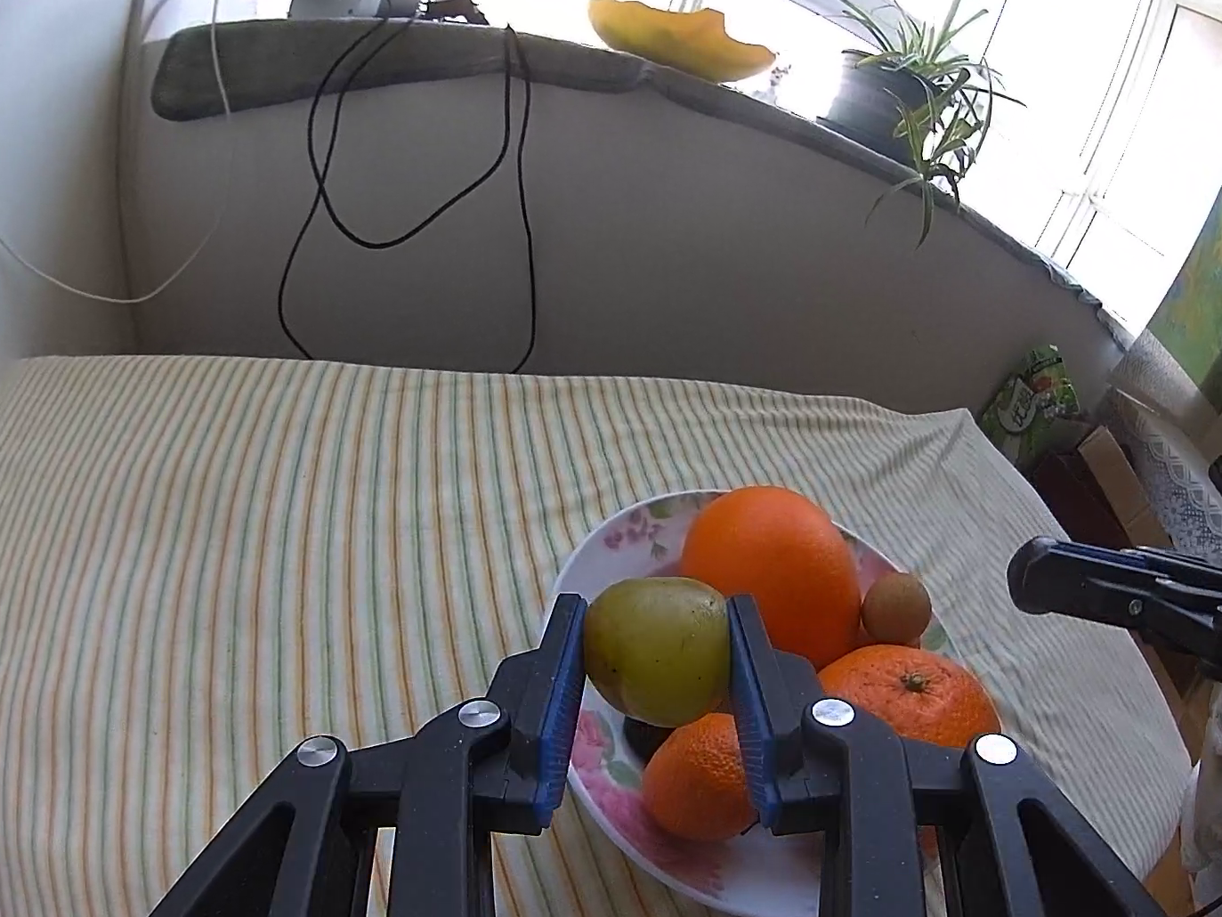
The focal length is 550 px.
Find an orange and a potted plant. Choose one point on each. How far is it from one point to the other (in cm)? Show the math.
Orange: at (763, 542), depth ~ 17.9 cm
Potted plant: at (916, 100), depth ~ 39.5 cm
Offset across the image ~ 43.9 cm
Depth offset = 39.5 - 17.9 = 21.6 cm
Total distance = sqrt(offset across the image**2 + depth offset**2) = sqrt(43.9**2 + 21.6**2) = 48.9 cm
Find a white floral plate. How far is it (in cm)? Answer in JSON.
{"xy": [757, 875], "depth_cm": 12.7}
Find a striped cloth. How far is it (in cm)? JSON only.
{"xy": [209, 562], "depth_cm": 16.3}
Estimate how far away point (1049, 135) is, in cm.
119.8
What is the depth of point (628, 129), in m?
0.394
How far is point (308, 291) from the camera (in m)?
0.391
